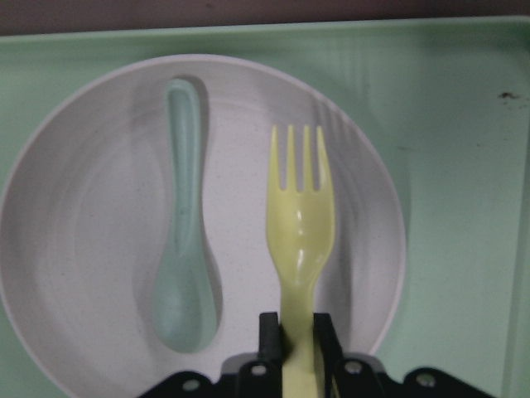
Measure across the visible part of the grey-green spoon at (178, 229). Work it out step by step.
True span ≈ 14.6 cm
Edge pixels: (168, 85), (187, 351)
Span in pixels = sqrt((187 - 168)^2 + (351 - 85)^2) = 267 px
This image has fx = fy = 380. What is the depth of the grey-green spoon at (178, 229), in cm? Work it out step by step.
Distance = focal length * true span / span in pixels = 380 * 14.6 / 267 = 20.8 cm
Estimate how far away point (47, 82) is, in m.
0.190
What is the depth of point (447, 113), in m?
0.203
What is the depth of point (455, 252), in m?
0.218
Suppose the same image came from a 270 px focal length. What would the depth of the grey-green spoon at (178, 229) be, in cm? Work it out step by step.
Distance = focal length * true span / span in pixels = 270 * 14.6 / 267 = 14.8 cm
